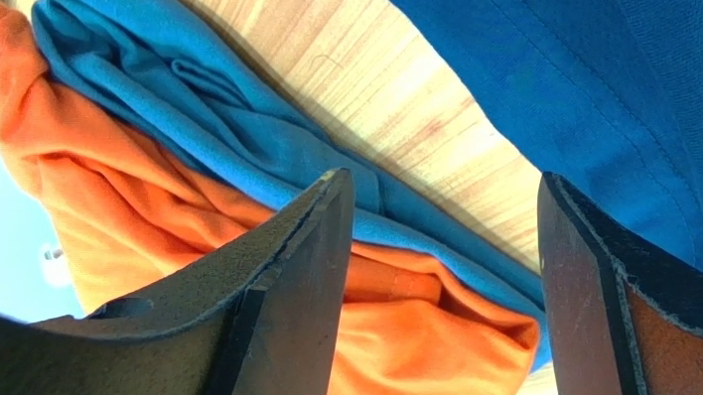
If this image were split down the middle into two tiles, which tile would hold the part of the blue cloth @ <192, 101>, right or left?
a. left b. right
a.
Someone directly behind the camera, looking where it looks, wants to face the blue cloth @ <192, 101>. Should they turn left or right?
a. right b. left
b.
